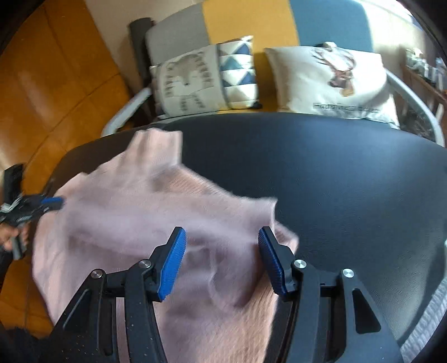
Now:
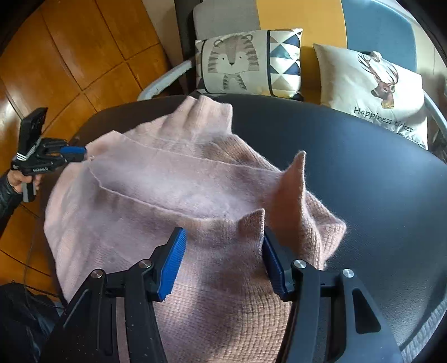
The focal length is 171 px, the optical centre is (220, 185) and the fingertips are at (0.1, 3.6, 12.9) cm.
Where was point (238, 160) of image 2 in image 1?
[185, 189]
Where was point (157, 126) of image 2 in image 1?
[115, 164]
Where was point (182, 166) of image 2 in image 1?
[137, 203]
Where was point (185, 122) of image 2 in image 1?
[138, 157]
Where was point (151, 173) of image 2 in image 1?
[111, 213]
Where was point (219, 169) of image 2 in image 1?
[170, 201]
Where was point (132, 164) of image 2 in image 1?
[96, 206]
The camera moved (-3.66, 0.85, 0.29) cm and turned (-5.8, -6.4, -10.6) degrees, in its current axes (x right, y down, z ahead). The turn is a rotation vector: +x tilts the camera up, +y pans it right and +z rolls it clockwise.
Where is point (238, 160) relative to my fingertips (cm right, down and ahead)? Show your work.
Same point in image 1: (185, 189)
Lens distortion: small
With the camera's turn undone = (185, 189) rotated by (5.8, 6.4, 10.6) degrees = (206, 167)
Parallax in x = 206 - 238 = -32 px
Pixels from centre = 206 - 220 = -14 px
Depth = (focal length * move right - pixels from centre * move ahead) / parallax = (171 * (-3.66) - (-14) * 0.29) / (-32) = (-625.86 - (-4.06)) / (-32) = -621.8 / (-32) = 19.4 cm
Right of the camera = (x - centre x) * depth / focal length = (238 - 220) * 19.4 / 171 = 2.0 cm
Down from the camera = (y - centre y) * depth / focal length = (160 - 185) * 19.4 / 171 = -2.8 cm
Offset = (right, down, depth) - fingertips = (2.0, -2.8, 19.4) - (0.1, 3.6, 12.9) = (1.9, -6.4, 6.5) cm
Would the fingertips close on that exact spot? no
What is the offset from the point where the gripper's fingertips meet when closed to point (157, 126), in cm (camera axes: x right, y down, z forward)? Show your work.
Same point in image 1: (115, 164)
Lens distortion: too large to triangulate
Estimated depth ~ 28.9 cm
Right of the camera ~ -11.5 cm
Down from the camera ~ -11.0 cm
Offset = (right, down, depth) - fingertips = (-11.5, -11.0, 28.9) - (0.1, 3.6, 12.9) = (-11.6, -14.6, 16.0) cm
Would the fingertips close on that exact spot? no
